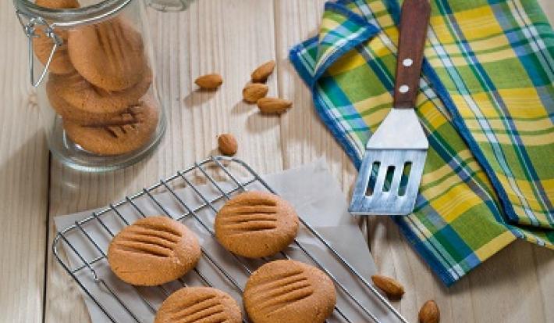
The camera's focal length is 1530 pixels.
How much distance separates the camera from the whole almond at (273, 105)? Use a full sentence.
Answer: Looking through the camera, the whole almond at (273, 105) is about 104.4 cm away.
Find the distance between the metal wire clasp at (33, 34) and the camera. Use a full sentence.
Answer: The estimated depth of the metal wire clasp at (33, 34) from the camera is 93.8 cm.
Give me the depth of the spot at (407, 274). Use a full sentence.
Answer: Seen from the camera, the spot at (407, 274) lies at a depth of 95.2 cm.
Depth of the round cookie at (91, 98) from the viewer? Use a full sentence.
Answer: Measured from the camera, the round cookie at (91, 98) is 96.7 cm away.
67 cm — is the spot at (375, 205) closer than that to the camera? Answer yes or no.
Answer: No
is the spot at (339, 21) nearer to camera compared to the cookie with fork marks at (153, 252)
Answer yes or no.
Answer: No
